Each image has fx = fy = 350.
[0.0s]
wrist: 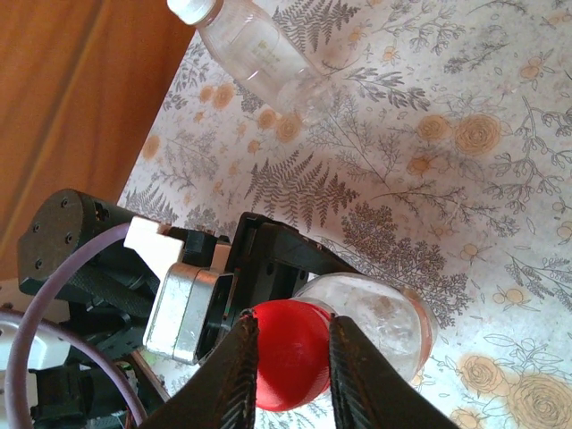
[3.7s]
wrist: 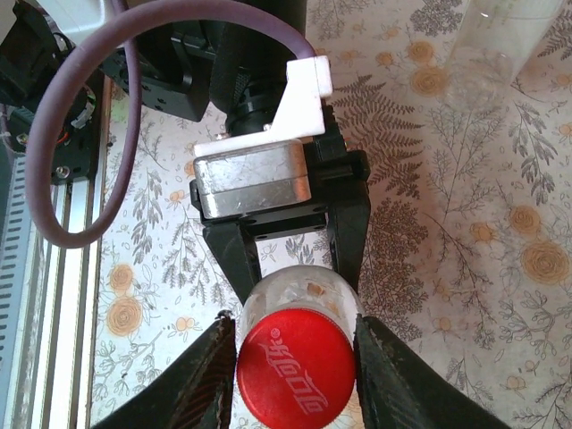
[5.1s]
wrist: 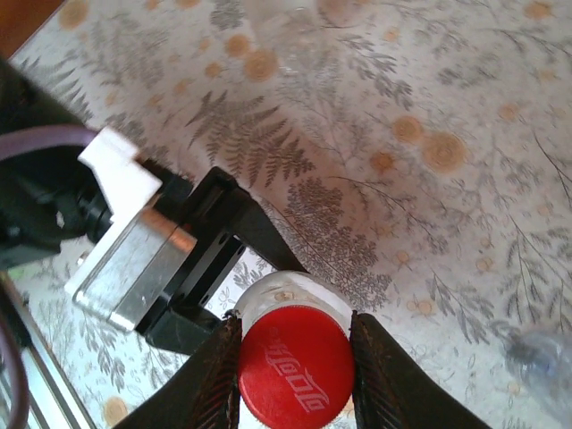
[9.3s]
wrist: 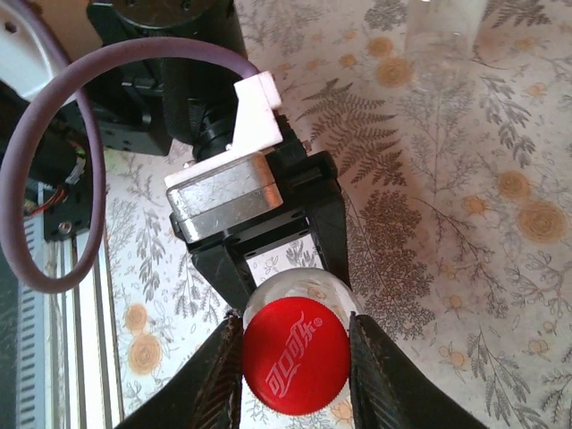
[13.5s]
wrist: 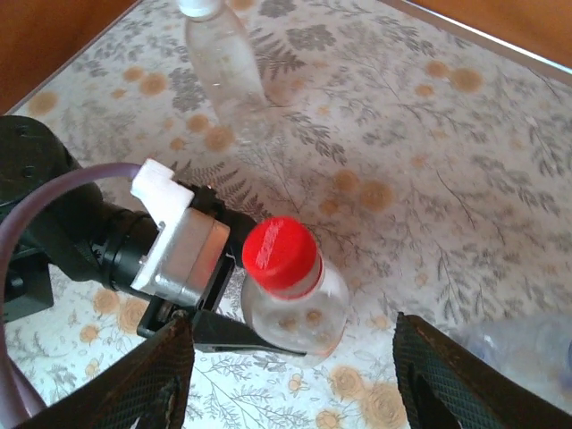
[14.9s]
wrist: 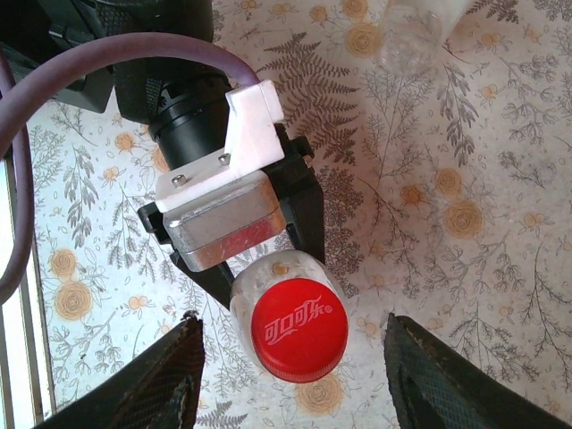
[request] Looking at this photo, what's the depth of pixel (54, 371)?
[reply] 13.8 inches.
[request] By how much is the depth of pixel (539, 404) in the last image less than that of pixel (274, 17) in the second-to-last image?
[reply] 8.0 inches.
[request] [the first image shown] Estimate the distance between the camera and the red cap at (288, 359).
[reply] 3.8 inches.
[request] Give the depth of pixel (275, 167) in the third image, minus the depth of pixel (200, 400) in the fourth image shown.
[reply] 11.9 inches.
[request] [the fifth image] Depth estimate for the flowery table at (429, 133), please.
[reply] 16.8 inches.
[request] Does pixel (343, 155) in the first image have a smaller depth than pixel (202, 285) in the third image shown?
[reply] Nope.
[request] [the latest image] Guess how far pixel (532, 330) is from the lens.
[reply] 13.0 inches.
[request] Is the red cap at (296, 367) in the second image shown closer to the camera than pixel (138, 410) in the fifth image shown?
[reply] Nope.
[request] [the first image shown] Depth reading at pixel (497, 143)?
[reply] 11.8 inches.
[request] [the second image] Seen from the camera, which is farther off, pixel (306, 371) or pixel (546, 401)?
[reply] Pixel (546, 401).
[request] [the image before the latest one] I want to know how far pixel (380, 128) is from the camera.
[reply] 17.2 inches.
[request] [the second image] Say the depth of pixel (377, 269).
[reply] 12.9 inches.
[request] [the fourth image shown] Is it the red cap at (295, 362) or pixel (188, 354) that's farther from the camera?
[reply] Pixel (188, 354).
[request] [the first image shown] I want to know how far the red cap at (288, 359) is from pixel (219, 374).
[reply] 1.5 inches.
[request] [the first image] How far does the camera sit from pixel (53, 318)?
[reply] 9.6 inches.
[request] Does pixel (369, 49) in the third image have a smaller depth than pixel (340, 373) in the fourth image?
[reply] Nope.
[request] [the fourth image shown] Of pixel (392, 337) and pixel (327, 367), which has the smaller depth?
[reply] Pixel (327, 367).
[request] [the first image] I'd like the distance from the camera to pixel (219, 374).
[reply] 2.4 inches.
